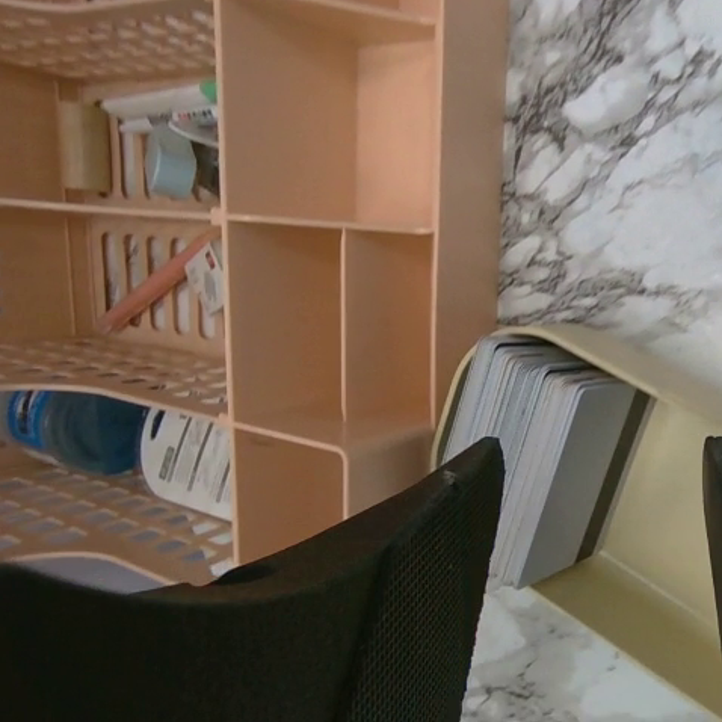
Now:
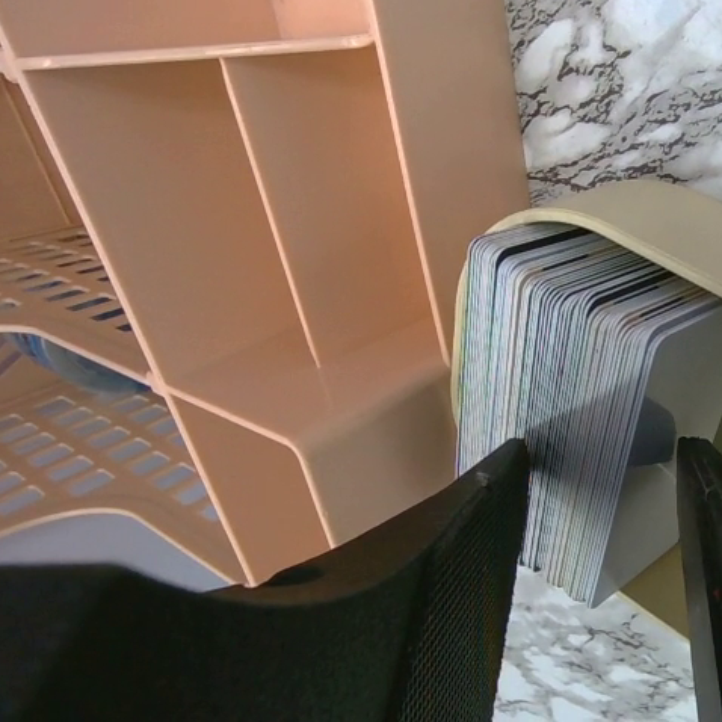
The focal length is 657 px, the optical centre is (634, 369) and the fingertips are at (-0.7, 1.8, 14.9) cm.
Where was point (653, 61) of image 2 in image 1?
[585, 262]
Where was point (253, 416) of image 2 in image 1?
[310, 435]
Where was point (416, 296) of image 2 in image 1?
[411, 389]
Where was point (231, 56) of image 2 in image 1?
[350, 229]
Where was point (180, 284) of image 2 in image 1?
[263, 357]
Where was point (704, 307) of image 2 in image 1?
[608, 381]
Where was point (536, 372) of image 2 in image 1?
[508, 409]
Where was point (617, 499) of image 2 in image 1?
[541, 510]
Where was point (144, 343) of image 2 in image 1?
[230, 394]
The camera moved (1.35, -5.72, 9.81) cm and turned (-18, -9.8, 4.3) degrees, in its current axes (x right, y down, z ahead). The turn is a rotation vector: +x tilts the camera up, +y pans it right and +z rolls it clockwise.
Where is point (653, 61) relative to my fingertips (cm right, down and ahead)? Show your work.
Same point in image 1: (585, 262)
Lens distortion: small, but there's too little parallax to triangulate reliably
Depth by eye ≈ 15.5 cm
Right of the camera = (x − centre x) × depth / focal length = (653 − 634) × 15.5 / 657 = 0.4 cm
Down from the camera = (y − centre y) × depth / focal length = (61 − 369) × 15.5 / 657 = -7.3 cm
Offset = (right, down, depth) − fingertips = (0.4, -7.3, 15.5) − (-0.7, 1.8, 14.9) = (1.1, -9.1, 0.6) cm
Would the fingertips close on that exact spot? no
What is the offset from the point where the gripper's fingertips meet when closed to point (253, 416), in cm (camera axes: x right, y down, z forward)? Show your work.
Same point in image 1: (310, 435)
Lens distortion: small
Corrected for the turn = (310, 435) rotated by (18, 9.8, -4.3) degrees = (435, 247)
Parallax in x = 435 − 253 = 182 px
Pixels from centre = 435 − 634 = -199 px
Depth = (focal length × move right − pixels from centre × move ahead) / parallax = (657 × 1.35 − (-199) × 9.81) / 182 = (886.95 − (-1952.19)) / 182 = 2839.14 / 182 = 15.6 cm
Right of the camera ≈ -9.2 cm
Down from the camera ≈ 1.1 cm
Offset = (right, down, depth) − fingertips = (-9.2, 1.1, 15.6) − (-0.7, 1.8, 14.9) = (-8.5, -0.7, 0.7) cm
Would the fingertips close on that exact spot? no
